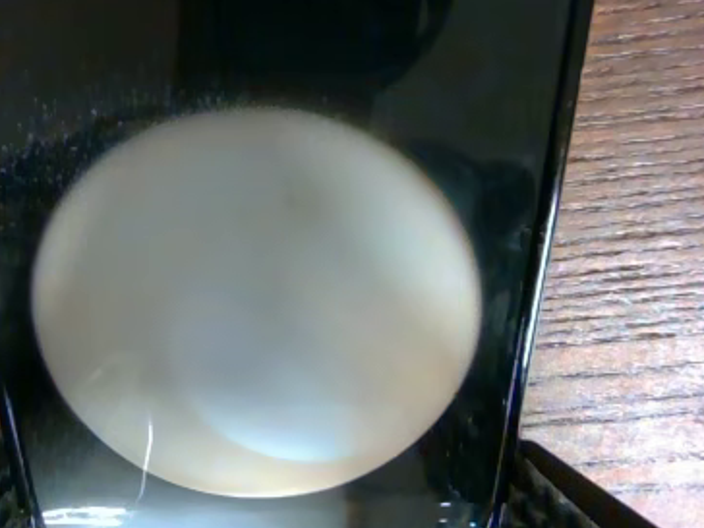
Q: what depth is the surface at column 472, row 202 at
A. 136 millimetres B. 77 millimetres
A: B
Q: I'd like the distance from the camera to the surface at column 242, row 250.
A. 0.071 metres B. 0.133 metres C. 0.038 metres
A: A
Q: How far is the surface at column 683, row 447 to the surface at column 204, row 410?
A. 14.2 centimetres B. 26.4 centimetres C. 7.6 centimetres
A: C
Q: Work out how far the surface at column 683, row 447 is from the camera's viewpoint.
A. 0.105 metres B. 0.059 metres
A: A
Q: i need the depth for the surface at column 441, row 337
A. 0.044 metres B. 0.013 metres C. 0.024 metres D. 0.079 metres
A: D
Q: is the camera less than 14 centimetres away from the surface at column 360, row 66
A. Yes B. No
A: A
